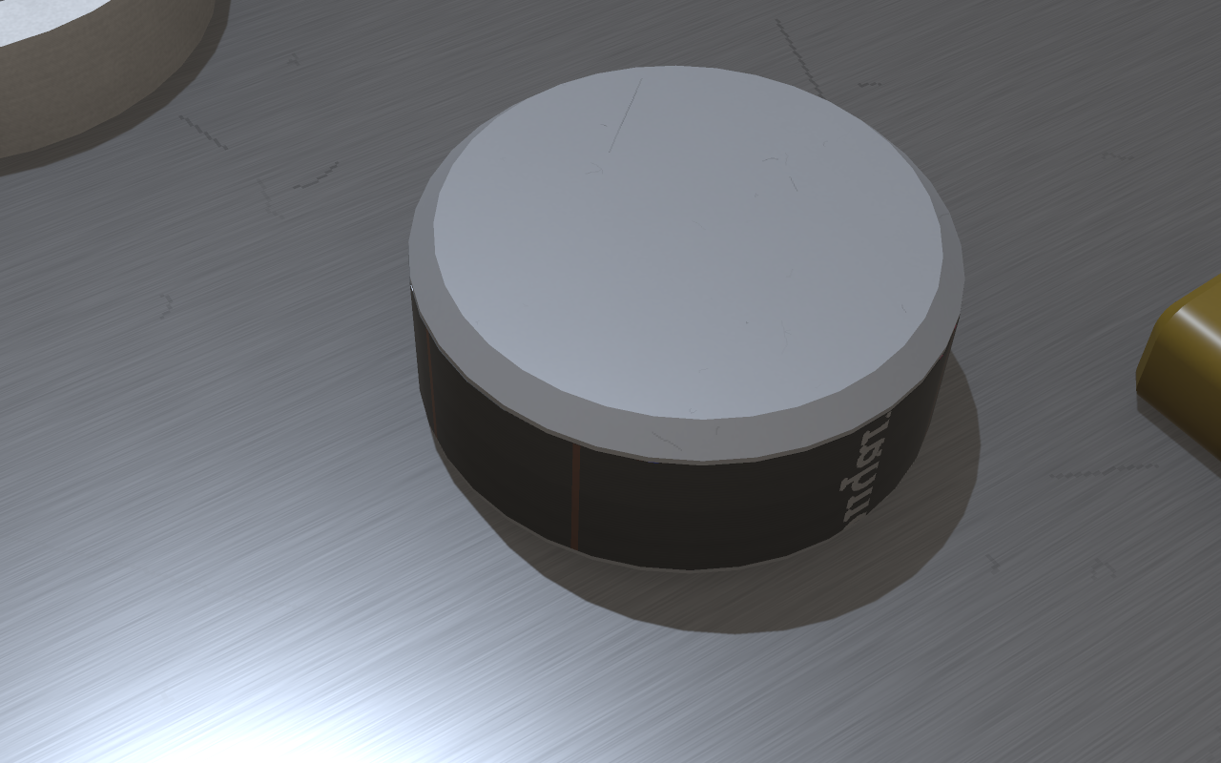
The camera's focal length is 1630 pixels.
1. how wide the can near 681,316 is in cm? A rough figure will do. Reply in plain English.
It measures about 8 cm.
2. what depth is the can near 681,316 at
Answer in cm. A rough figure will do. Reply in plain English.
It's about 23 cm away.
